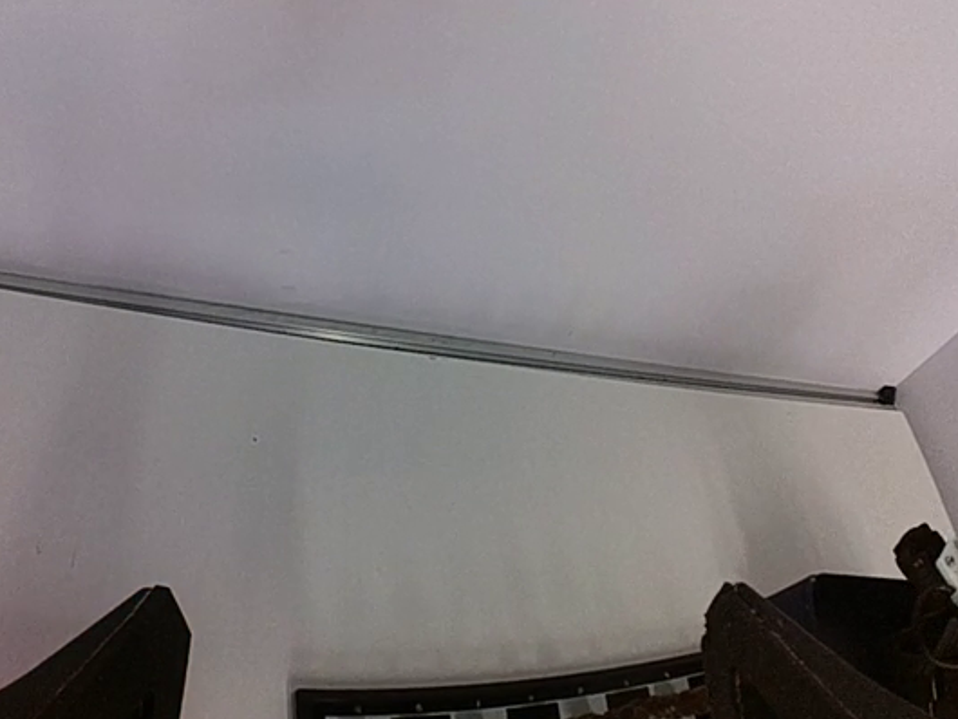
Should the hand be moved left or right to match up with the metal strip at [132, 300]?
left

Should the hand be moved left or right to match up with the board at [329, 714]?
left

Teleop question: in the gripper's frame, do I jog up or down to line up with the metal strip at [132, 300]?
down

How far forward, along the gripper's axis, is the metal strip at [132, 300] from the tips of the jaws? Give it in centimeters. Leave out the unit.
30.3

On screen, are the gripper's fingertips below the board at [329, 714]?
no

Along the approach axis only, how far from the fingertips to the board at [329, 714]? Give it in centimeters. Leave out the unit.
8.6

